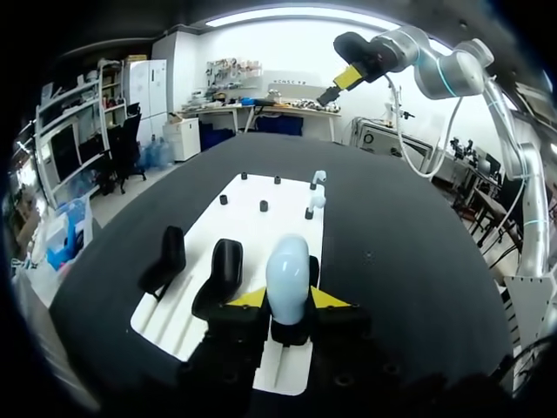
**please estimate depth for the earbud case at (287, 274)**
0.09 meters

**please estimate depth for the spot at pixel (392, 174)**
0.44 meters

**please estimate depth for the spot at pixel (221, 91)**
2.61 meters

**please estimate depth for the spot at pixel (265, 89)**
2.51 meters

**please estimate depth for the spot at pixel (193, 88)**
2.56 meters

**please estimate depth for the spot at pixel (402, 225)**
0.26 meters

